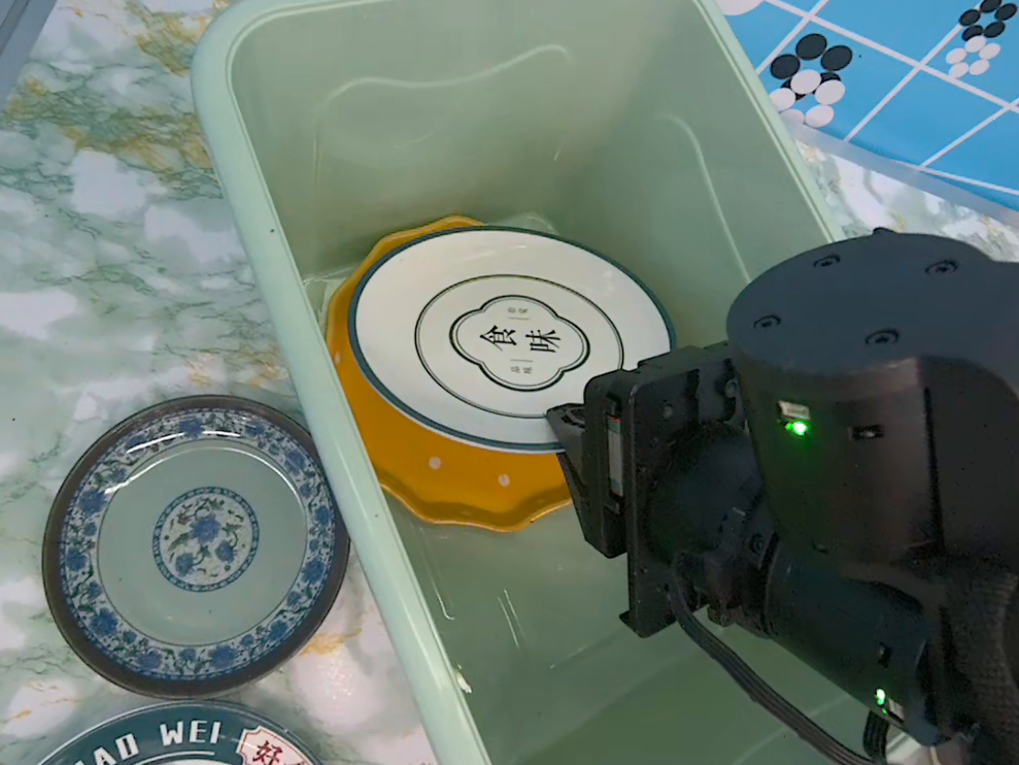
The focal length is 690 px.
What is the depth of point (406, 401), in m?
0.31
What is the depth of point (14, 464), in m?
0.38
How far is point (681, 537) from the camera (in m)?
0.23
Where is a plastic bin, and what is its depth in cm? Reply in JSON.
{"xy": [549, 98], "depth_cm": 39.8}
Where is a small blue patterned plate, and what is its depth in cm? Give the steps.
Position in the image: (192, 536)
Edge pixels: (137, 414), (242, 682)
Size in the image = √((242 - 137)² + (682 - 414)²) = 288 px
Real size ≈ 15.1 cm
Depth = focal length · real size / size in the image = 690 · 15.1 / 288 = 36.2 cm
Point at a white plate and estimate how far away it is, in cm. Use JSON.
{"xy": [494, 317], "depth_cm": 35.6}
